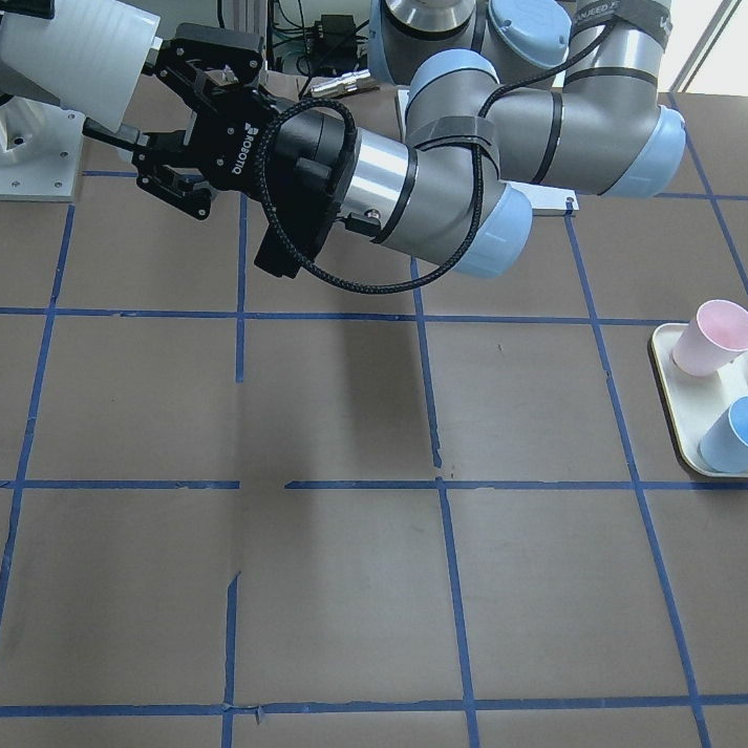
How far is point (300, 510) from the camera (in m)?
0.838
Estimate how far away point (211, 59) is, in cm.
47.6
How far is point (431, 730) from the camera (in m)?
0.733
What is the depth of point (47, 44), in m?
0.444
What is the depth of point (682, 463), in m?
0.893
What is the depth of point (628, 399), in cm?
93.6
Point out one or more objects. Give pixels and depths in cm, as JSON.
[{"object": "frosted white cup", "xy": [87, 58], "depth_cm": 44.8}, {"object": "cream plastic tray", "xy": [728, 423], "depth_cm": 84.4}]
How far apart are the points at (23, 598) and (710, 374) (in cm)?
87.5
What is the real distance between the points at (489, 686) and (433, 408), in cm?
32.3
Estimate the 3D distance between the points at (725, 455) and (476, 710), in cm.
41.7
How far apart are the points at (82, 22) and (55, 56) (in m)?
0.026
